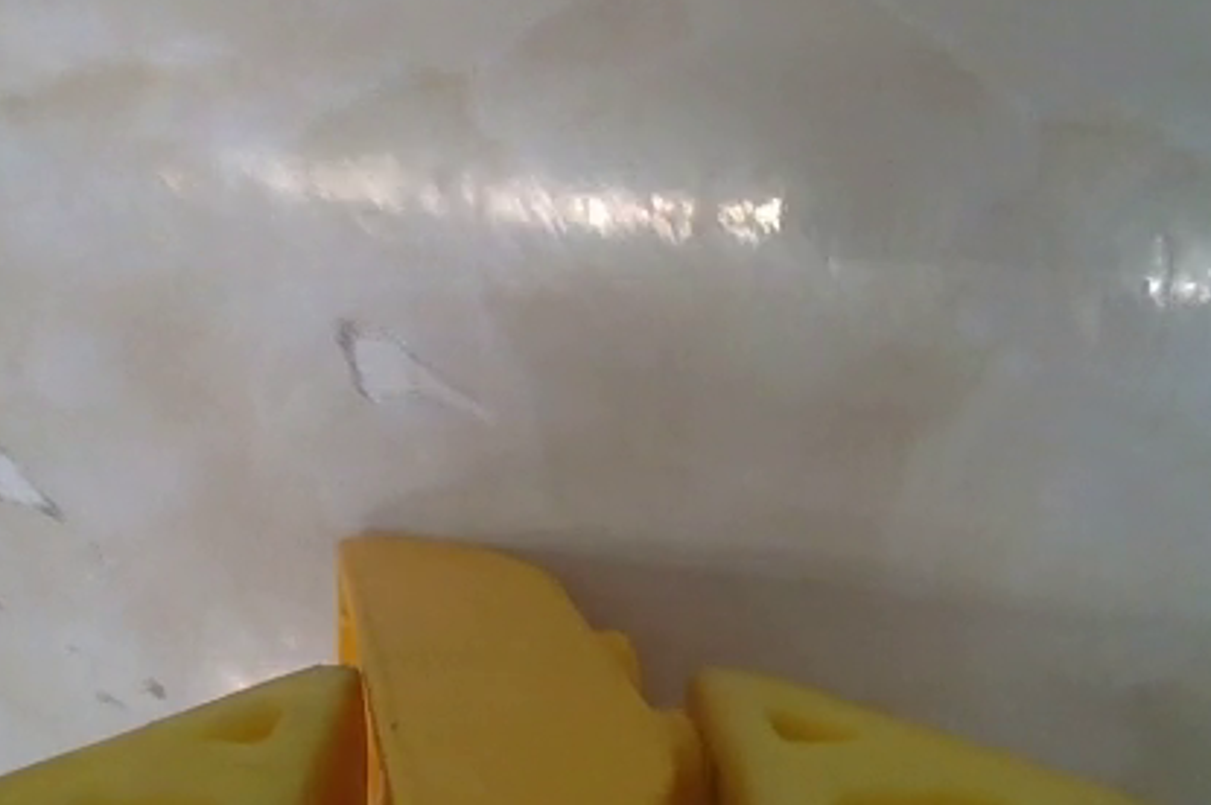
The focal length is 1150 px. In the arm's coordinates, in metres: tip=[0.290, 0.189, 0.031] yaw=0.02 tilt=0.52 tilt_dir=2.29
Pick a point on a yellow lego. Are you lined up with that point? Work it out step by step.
Yellow lego: pixel (482, 783)
Going straight down, the gripper lands at: (527, 725)
Error right in the image ≈ 0.004 m
Error up in the image ≈ 0.005 m (as if seen from straight overhead; perspective puts the point's pixel below the landing spot)
Image right, in the arm's axes = (cos(yaw), sin(yaw)) = (cos(0.02), sin(0.02)) = (1.000, 0.020)
Image up, in the arm's axes = (-sin(yaw), cos(yaw)) = (-0.020, 1.000)
Move = error right × image right + error up × image up = 0.004 × (1.000, 0.020) + 0.005 × (-0.020, 1.000) = (0.004, 0.005) m
Goal = tip + move = (0.290, 0.189) + (0.004, 0.005) = (0.294, 0.194) m
Length of the move = √(0.004² + 0.005²) = 0.006 m
Lined up (within 0.02 m)? 0.006 < 0.02, so yes
